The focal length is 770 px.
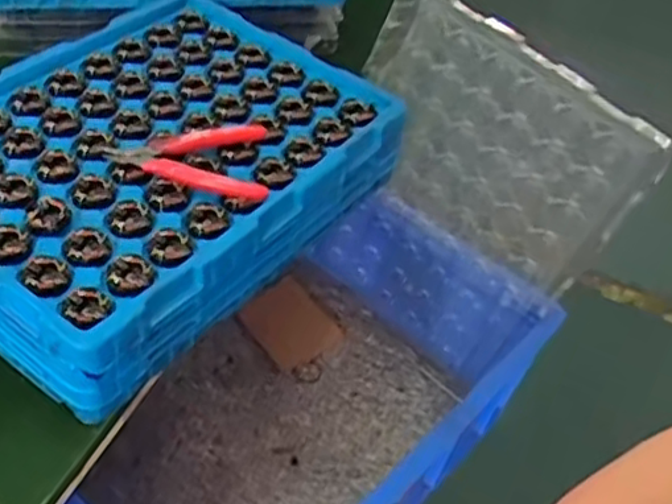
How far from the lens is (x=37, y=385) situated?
0.500 metres

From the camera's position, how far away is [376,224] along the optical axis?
0.830m

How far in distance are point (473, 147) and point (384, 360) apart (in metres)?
0.267

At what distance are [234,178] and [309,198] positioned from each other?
60 mm

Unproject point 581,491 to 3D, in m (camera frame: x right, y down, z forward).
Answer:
(0.107, 0.105, 0.343)

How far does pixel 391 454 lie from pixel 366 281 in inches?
7.85

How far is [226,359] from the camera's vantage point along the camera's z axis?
836 millimetres

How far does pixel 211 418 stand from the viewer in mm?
771

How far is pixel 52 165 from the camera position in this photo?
559mm

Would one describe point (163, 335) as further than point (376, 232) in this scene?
No

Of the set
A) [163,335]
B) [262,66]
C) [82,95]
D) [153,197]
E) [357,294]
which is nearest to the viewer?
[163,335]

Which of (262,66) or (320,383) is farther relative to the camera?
(320,383)

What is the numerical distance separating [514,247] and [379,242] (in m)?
0.161

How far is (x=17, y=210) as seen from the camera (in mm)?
521

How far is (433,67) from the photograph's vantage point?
704 millimetres

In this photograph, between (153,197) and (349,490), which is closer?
(153,197)

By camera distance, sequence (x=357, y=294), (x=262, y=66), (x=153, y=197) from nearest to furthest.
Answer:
(x=153, y=197), (x=262, y=66), (x=357, y=294)

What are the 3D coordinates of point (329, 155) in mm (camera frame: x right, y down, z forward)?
(-6, -78, 621)

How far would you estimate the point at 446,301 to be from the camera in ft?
2.664

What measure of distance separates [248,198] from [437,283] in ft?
1.001

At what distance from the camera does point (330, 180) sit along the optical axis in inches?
23.41

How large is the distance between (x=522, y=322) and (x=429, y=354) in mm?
127

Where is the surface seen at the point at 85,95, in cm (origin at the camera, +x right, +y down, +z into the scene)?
(-20.8, -13.0, 62.6)
